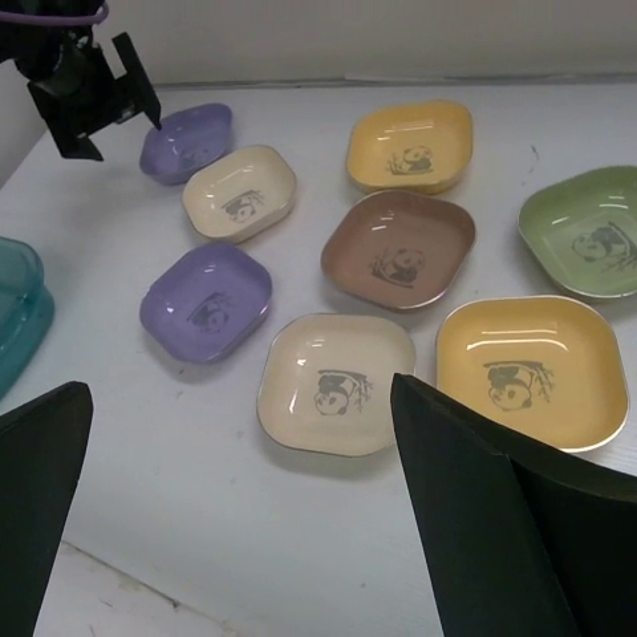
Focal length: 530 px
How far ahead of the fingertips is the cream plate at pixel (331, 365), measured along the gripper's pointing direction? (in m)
0.227 m
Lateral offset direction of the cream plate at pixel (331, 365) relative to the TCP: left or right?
right
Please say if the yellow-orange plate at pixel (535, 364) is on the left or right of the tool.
right
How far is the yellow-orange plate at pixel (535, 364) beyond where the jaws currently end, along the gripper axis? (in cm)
18.9 cm
